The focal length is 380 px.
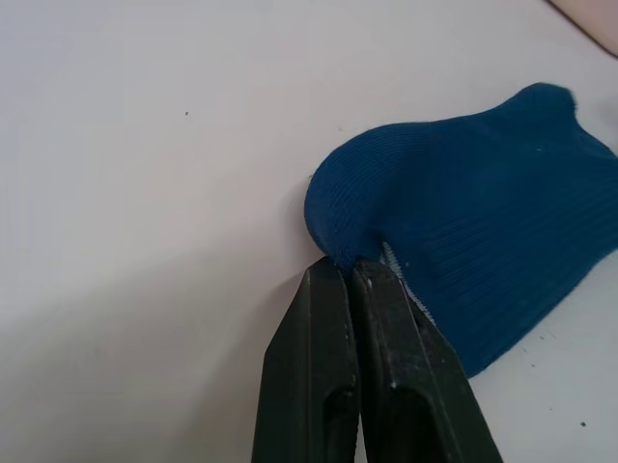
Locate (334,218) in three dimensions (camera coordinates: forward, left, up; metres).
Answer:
(0.103, -0.007, 0.003)

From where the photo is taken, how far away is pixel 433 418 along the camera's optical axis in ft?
0.177

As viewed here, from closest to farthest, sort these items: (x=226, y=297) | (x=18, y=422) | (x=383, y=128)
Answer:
(x=18, y=422), (x=226, y=297), (x=383, y=128)

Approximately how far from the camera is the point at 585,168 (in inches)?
6.49

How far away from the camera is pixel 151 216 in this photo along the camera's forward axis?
0.317ft

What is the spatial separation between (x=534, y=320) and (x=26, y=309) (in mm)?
132

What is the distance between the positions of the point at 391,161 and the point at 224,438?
0.278 feet

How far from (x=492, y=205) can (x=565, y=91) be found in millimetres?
109

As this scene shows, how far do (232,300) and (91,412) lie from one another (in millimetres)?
35

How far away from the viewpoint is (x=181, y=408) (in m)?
0.078

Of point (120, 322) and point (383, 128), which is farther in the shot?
point (383, 128)

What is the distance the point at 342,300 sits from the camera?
75 mm

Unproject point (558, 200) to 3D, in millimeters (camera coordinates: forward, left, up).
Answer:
(147, -97, 11)

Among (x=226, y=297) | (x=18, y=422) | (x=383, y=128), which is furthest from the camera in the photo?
(x=383, y=128)

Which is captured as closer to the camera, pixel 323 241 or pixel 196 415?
pixel 196 415

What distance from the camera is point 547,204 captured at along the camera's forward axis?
0.469 ft

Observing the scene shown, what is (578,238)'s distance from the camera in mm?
140

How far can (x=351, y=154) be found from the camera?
112 mm

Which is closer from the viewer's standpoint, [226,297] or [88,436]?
[88,436]

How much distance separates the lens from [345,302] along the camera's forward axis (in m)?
0.074

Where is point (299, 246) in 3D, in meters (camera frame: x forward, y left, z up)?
(0.103, 0.002, -0.005)

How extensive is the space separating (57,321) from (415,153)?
107 millimetres

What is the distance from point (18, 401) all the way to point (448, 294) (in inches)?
3.95
